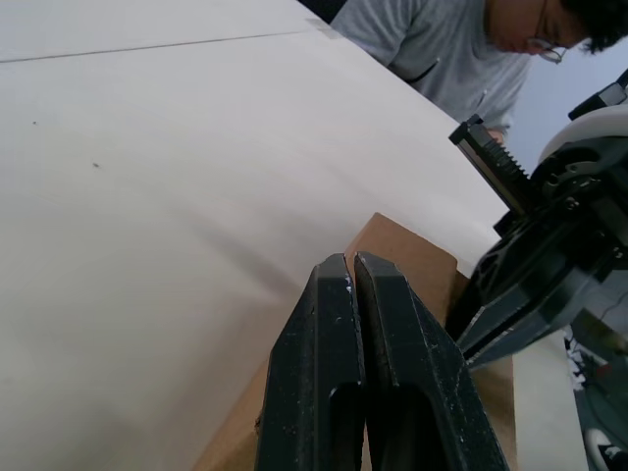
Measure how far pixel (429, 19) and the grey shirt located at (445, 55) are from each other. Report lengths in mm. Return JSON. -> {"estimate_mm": 85}
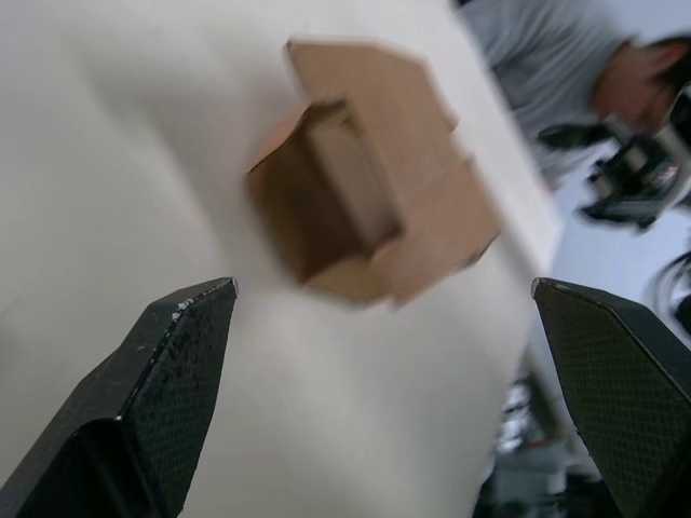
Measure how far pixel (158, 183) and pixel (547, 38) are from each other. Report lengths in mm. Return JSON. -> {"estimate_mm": 963}
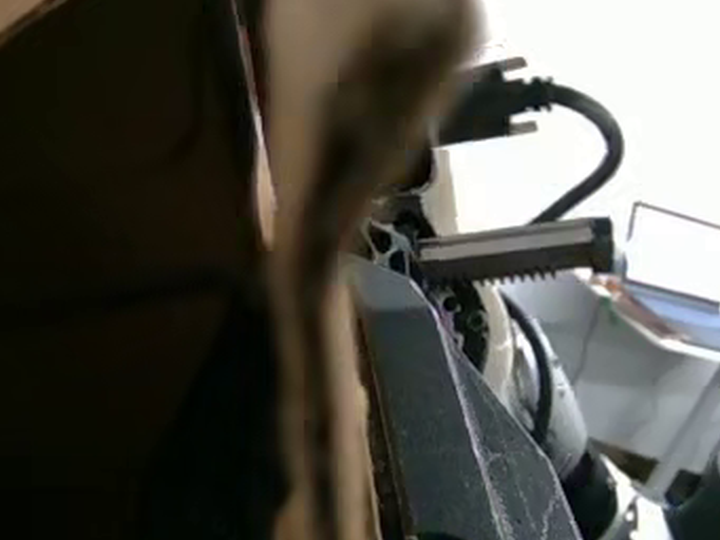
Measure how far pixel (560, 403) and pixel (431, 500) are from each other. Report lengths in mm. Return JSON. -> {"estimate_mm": 257}
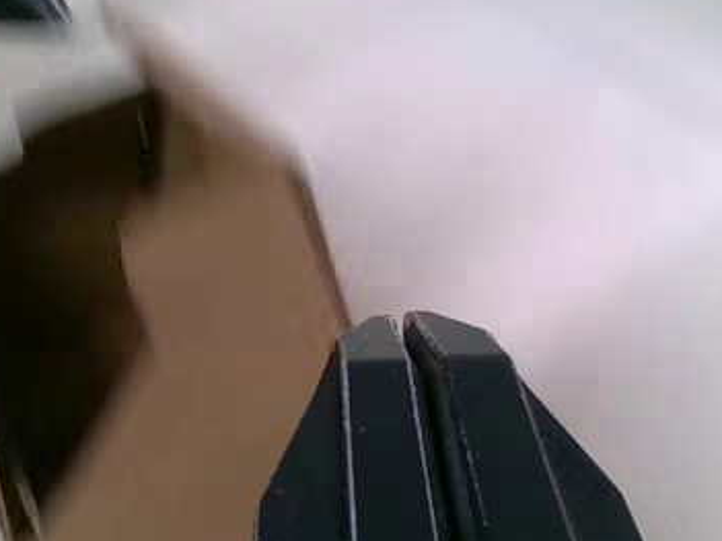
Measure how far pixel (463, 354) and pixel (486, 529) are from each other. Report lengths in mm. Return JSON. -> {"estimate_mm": 19}
